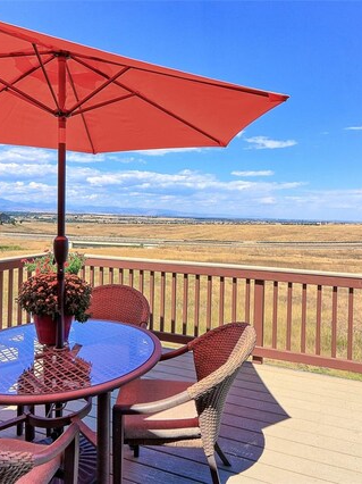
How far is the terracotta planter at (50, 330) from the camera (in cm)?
184.2
